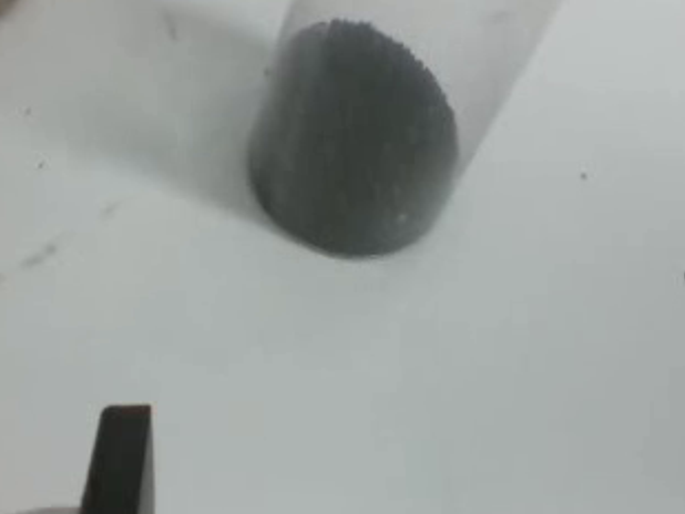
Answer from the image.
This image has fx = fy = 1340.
| depth of the surface at column 420, row 484 (centimeters) | 37.3 |
| the surface at column 568, row 184 to the surface at column 420, row 484 straight line (centimeters) | 11.6 |
| the surface at column 18, row 171 observed depth (centimeters) | 39.4 |
| straight-line distance the surface at column 451, row 479 to the surface at column 103, row 3 (centimeters) | 18.8 |
| the surface at column 103, row 3 depth (centimeters) | 43.0 |
| the surface at column 362, row 417 ↔ the surface at column 597, row 224 distance (centimeters) | 10.4 |
| the surface at column 597, row 224 depth estimate (centimeters) | 42.9 |
